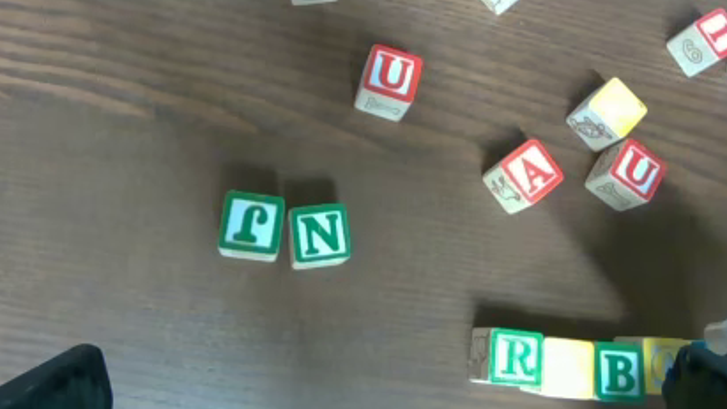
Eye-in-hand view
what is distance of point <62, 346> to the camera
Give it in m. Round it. 0.30
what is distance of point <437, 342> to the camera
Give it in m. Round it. 0.33
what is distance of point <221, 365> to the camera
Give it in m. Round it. 0.31
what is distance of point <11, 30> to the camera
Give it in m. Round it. 0.32
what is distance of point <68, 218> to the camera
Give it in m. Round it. 0.31
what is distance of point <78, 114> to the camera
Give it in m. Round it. 0.32
